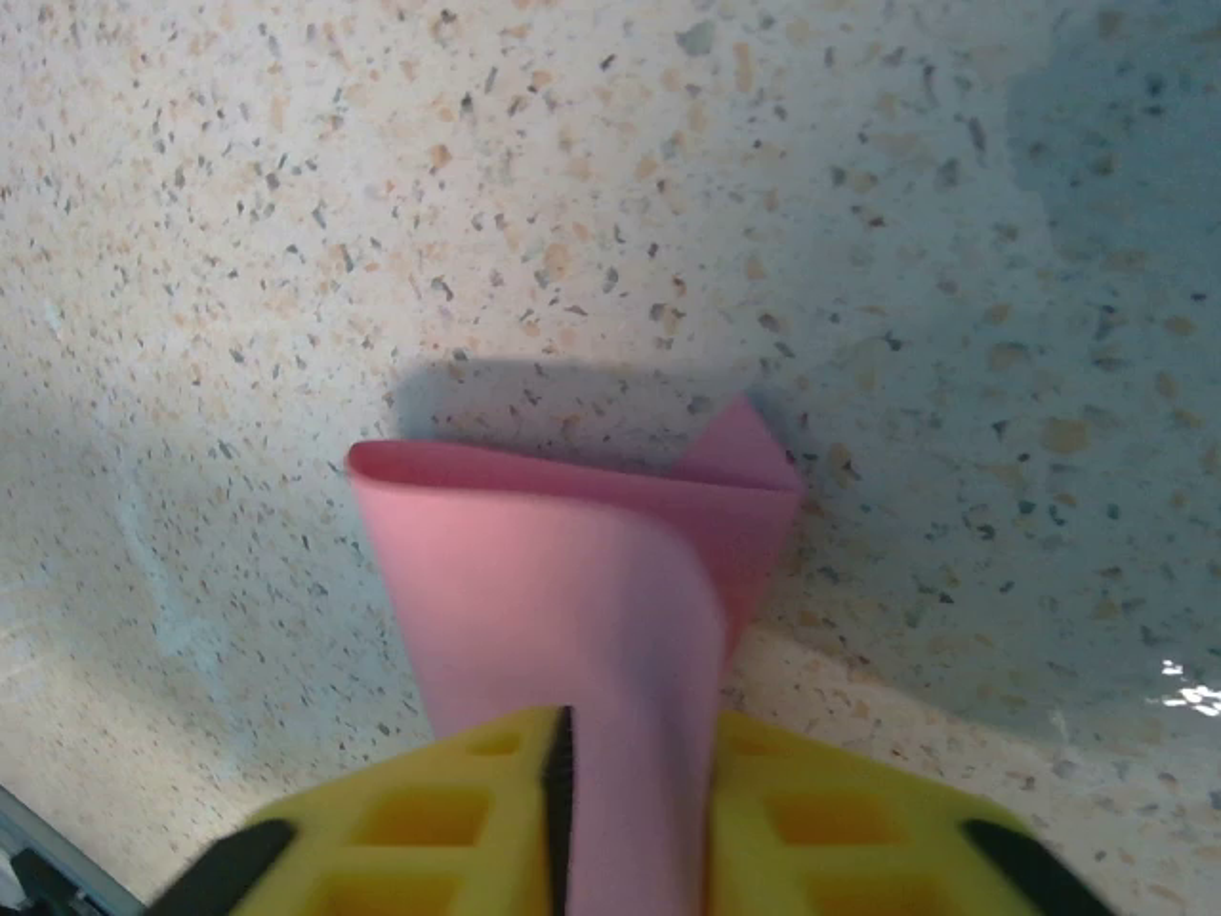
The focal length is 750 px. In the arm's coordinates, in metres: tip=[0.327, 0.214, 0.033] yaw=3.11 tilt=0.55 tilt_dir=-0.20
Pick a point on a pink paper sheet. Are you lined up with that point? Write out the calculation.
Pink paper sheet: at (548, 582)
Where the gripper would land: (675, 682)
Offset right in the image ≈ -0.023 m
Offset up in the image ≈ 0.008 m
Image right, in the arm's axes = (cos(yaw), sin(yaw)) = (cos(3.11), sin(3.11)) = (-1.000, 0.032)
Image up, in the arm's axes = (-sin(yaw), cos(yaw)) = (-0.032, -1.000)
Move = offset right × image right + offset up × image up = -0.023 × (-1.000, 0.032) + 0.008 × (-0.032, -1.000) = (0.023, -0.009) m
Target = tip + move = (0.327, 0.214) + (0.023, -0.009) = (0.350, 0.205) m
Length of the move = √(0.023² + (-0.009)²) = 0.025 m
Lined up (within 0.02 m)? 0.025 ≥ 0.02, so no
